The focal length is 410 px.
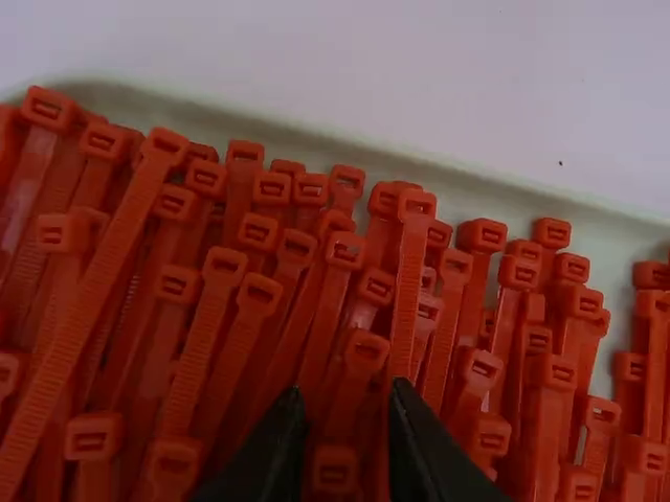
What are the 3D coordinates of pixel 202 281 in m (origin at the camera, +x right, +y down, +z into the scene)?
(-0.032, 0.006, 0.093)

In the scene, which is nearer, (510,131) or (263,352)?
(263,352)

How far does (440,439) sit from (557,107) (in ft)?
0.385

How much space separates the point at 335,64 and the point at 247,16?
29mm

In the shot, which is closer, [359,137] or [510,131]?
[359,137]

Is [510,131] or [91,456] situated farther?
[510,131]

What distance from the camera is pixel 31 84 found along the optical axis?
9.5 cm

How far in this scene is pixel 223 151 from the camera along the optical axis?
0.108 meters

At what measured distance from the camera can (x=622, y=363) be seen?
0.373 ft

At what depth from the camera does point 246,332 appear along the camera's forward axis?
0.092 m

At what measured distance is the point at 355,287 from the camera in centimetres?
10.0

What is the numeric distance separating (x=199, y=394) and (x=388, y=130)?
0.286 ft

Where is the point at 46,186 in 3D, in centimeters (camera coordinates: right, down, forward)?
(-6.8, -1.6, 9.2)

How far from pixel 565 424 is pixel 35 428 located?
0.392 feet

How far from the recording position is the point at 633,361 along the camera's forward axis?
0.112m

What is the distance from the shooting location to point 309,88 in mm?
119

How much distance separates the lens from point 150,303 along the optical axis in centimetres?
9.1
